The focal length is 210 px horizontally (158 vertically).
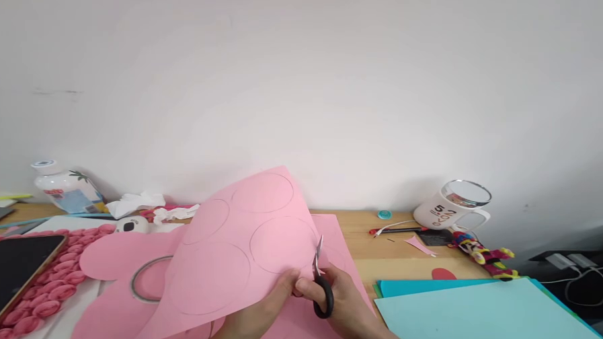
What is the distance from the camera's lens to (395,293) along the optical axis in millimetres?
302

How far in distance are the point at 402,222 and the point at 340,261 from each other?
8.19 inches

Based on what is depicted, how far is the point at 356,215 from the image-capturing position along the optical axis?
18.82 inches

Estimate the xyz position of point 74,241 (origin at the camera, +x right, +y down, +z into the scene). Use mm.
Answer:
(-335, 142, 291)

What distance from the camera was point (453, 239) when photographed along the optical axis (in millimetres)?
426

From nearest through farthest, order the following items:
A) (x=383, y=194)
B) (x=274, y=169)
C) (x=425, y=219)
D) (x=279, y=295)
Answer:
(x=279, y=295) → (x=274, y=169) → (x=425, y=219) → (x=383, y=194)

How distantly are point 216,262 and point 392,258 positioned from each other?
0.313m

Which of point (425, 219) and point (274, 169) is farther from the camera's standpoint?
point (425, 219)

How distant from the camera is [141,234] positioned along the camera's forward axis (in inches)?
12.76

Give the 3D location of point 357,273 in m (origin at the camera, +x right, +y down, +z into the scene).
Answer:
(0.092, 0.230, 0.330)

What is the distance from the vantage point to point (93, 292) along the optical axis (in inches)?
9.41

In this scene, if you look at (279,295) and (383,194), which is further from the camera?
(383,194)

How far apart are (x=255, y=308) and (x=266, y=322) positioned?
0.021 m

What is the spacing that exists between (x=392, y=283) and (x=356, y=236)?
121 mm

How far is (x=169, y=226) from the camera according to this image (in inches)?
14.30

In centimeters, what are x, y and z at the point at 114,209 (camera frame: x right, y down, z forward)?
(-34.5, 10.0, 37.6)

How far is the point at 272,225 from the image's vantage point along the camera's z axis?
9.84 inches

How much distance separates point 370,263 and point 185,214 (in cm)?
36.7

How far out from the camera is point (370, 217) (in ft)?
1.558

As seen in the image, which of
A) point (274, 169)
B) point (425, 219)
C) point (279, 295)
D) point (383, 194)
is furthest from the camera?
point (383, 194)

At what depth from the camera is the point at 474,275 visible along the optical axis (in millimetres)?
358

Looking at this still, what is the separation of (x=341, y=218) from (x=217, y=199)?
279 mm

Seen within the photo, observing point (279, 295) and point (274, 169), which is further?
point (274, 169)
